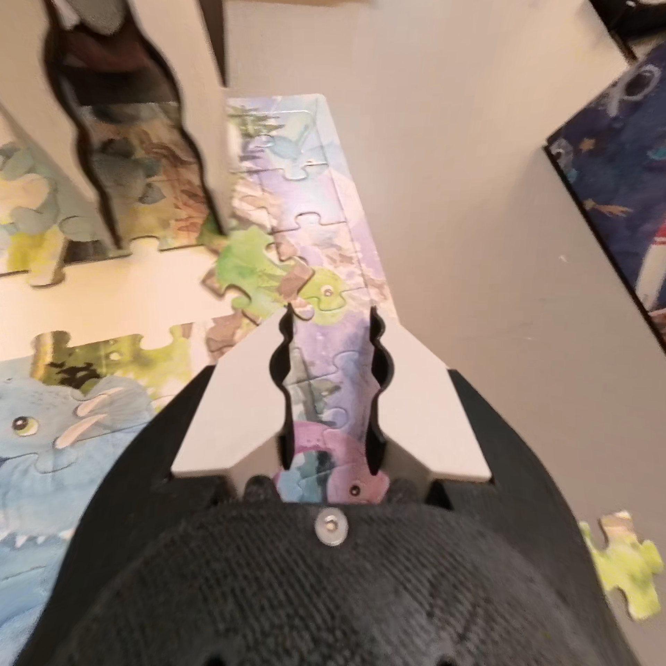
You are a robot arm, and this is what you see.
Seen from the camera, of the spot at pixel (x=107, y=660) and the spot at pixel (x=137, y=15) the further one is the spot at pixel (x=137, y=15).
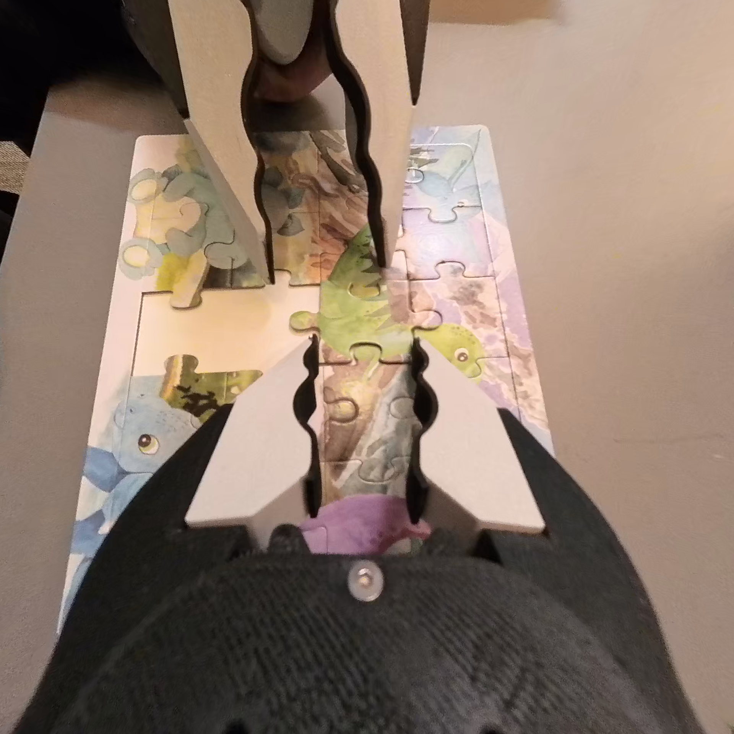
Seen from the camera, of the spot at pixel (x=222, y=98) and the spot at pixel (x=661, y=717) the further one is the spot at pixel (x=222, y=98).
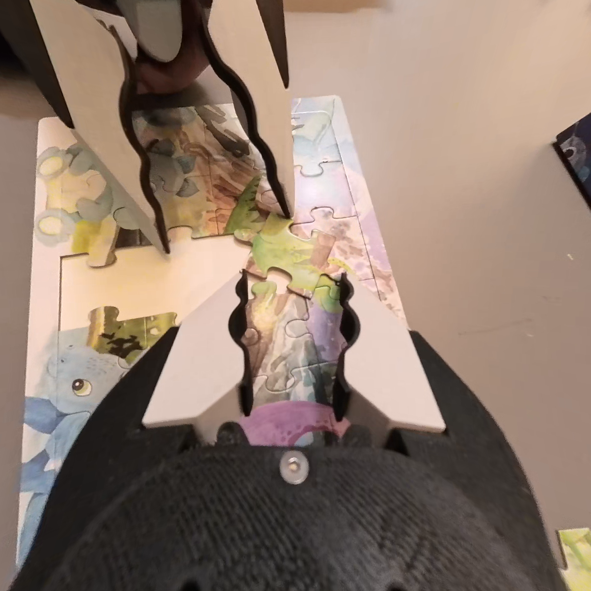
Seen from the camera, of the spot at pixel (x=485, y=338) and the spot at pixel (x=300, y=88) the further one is the spot at pixel (x=300, y=88).
